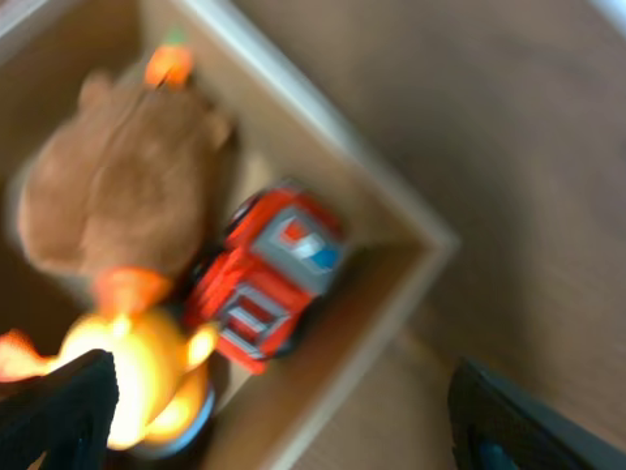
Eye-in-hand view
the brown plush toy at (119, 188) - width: 7.9 centimeters.
